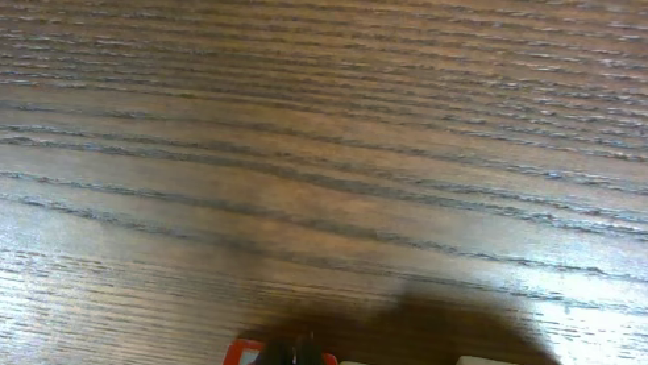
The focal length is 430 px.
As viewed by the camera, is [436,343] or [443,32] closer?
[443,32]

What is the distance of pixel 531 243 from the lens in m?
0.10

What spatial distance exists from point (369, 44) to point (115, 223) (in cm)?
7.7

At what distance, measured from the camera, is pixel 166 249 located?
108 millimetres

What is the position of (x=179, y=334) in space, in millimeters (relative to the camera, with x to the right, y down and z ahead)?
(-41, 43, 116)

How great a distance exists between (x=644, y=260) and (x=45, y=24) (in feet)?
0.49

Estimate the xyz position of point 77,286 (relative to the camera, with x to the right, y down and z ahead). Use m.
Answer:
(-0.069, 0.029, 0.113)

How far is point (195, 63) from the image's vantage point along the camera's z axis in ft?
0.31

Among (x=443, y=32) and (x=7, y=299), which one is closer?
(x=443, y=32)

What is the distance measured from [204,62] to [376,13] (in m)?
0.04

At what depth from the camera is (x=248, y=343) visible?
112 millimetres

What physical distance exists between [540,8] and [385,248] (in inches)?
2.39

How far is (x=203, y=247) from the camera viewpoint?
10.8 centimetres

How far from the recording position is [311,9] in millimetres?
92

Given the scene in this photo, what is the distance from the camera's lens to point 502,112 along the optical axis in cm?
9.7

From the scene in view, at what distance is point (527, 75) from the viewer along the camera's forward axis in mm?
94

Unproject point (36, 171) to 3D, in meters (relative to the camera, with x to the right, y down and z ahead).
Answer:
(-0.074, -0.003, 0.103)

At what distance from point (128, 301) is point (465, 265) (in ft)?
0.30

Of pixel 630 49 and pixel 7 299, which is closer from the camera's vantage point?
pixel 630 49

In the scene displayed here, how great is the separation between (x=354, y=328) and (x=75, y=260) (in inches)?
3.07

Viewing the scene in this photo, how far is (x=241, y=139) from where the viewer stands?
0.327 feet
